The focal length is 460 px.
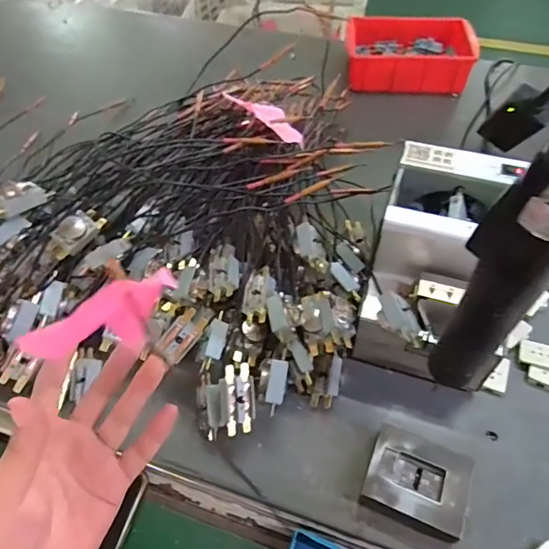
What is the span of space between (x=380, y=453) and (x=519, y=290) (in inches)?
8.23

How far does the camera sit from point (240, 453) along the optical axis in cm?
41.1

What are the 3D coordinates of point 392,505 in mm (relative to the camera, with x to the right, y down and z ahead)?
(94, 184, 362)

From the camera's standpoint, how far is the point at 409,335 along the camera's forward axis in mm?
372

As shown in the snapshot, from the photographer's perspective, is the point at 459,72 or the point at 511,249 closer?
the point at 511,249

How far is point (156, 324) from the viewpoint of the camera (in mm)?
439

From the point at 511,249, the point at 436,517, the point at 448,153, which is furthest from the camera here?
the point at 448,153

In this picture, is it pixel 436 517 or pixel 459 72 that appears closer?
pixel 436 517

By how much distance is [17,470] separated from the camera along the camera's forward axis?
24.7 cm

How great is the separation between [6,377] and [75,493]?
187mm

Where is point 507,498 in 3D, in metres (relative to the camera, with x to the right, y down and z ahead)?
(0.196, 0.188, 0.382)

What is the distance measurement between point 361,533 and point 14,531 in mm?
256

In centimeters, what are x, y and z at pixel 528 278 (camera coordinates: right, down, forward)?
(13.1, 0.2, 23.5)

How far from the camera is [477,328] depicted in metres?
0.28

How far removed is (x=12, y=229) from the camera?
0.44 meters

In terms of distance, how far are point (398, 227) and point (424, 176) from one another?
8.4 cm

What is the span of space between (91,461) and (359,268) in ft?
1.01

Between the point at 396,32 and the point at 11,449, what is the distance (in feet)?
2.70

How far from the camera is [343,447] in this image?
41.7 centimetres

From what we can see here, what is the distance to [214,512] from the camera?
414mm

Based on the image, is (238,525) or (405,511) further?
(238,525)

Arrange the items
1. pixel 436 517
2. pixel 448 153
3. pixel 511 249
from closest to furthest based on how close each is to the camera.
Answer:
1. pixel 511 249
2. pixel 436 517
3. pixel 448 153

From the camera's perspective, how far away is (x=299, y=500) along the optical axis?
0.39 meters
